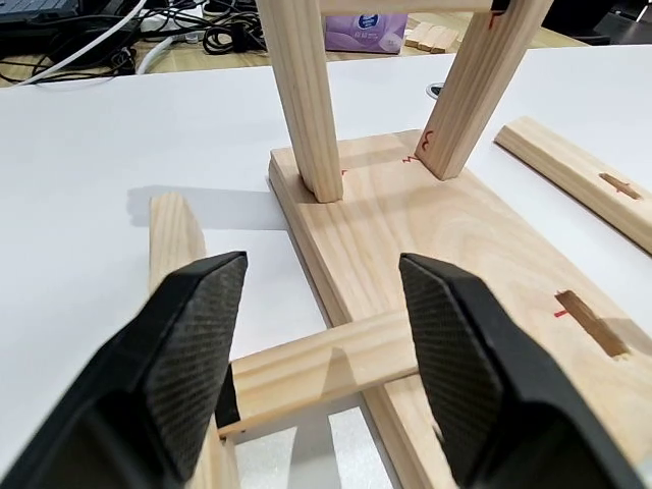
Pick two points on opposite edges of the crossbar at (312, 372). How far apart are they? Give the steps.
Physical size ≈ 2.7 cm
Edges: (301, 339), (322, 401)
Size in pixels = √((322 - 301)² + (401 - 339)²) = 65 px
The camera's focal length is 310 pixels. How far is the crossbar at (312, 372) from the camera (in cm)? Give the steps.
Distance from the camera = focal length × physical size / size in pixels = 310 × 2.7 / 65 = 12.9 cm
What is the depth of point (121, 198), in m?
0.230
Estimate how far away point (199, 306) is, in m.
0.069
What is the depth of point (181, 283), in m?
0.071
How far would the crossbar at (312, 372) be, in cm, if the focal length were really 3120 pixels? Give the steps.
Distance from the camera = focal length × physical size / size in pixels = 3120 × 2.7 / 65 = 129.6 cm
